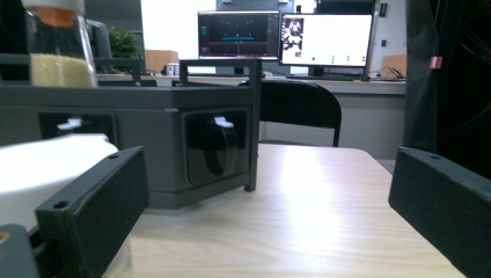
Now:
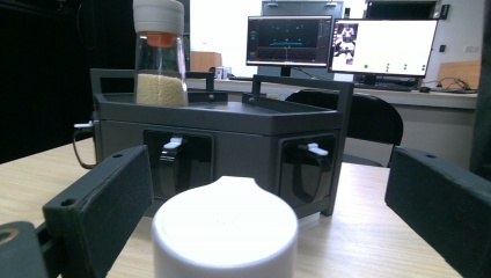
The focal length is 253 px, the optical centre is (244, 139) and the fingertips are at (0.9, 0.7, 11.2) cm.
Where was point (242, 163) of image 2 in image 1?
[145, 140]
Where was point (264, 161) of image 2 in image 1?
[168, 136]
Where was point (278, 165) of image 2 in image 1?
[183, 139]
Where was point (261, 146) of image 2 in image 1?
[162, 121]
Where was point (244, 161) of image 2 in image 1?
[148, 137]
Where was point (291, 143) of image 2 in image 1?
[195, 117]
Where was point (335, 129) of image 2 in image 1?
[246, 104]
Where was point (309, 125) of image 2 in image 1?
[215, 100]
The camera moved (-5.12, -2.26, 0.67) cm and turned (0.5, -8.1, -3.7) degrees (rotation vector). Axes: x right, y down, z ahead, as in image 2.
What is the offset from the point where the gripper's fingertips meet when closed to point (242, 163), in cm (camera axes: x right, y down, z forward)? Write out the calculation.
Match in image 1: (145, 140)
Lens distortion: small
With the camera's turn undone = (145, 140) rotated by (-0.5, 8.1, 3.7) degrees = (184, 137)
Disparity in x = 184 - 242 = -58 px
Pixels from centre = 184 - 244 = -60 px
Depth = (focal length · move right - pixels from centre · move ahead) / disparity = (253 · (-5.12) - (-60) · 0.67) / (-58) = (-1295.36 - (-40.2)) / (-58) = -1255.16 / (-58) = 21.6 cm
Right of the camera = (x - centre x) · depth / focal length = (242 - 244) · 21.6 / 253 = -0.2 cm
Down from the camera = (y - centre y) · depth / focal length = (163 - 139) · 21.6 / 253 = 2.0 cm
Offset = (right, down, depth) - fingertips = (-0.2, 2.0, 21.6) - (0.9, 0.7, 11.2) = (-1.1, 1.3, 10.4) cm
Is that point where the fingertips would close? no
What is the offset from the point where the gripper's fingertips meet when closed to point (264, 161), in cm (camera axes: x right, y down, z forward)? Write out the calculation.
Match in image 1: (168, 136)
Lens distortion: small
With the camera's turn undone = (168, 136) rotated by (-0.5, 8.1, 3.7) degrees = (206, 135)
Disparity in x = 206 - 264 = -58 px
Pixels from centre = 206 - 244 = -38 px
Depth = (focal length · move right - pixels from centre · move ahead) / disparity = (253 · (-5.12) - (-38) · 0.67) / (-58) = (-1295.36 - (-25.46)) / (-58) = -1269.9 / (-58) = 21.9 cm
Right of the camera = (x - centre x) · depth / focal length = (264 - 244) · 21.9 / 253 = 1.7 cm
Down from the camera = (y - centre y) · depth / focal length = (161 - 139) · 21.9 / 253 = 1.9 cm
Offset = (right, down, depth) - fingertips = (1.7, 1.9, 21.9) - (0.9, 0.7, 11.2) = (0.8, 1.2, 10.7) cm
Is that point where the fingertips would close? no
